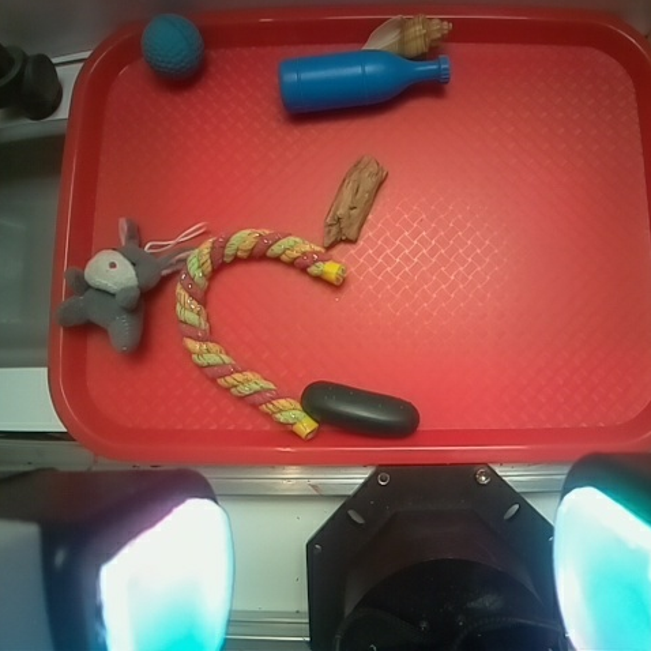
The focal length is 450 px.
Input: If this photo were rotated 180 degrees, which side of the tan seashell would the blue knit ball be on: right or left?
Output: Right.
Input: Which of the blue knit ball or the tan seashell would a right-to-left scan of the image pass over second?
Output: The blue knit ball.
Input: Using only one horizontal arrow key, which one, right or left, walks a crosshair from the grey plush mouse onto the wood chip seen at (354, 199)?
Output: Right.
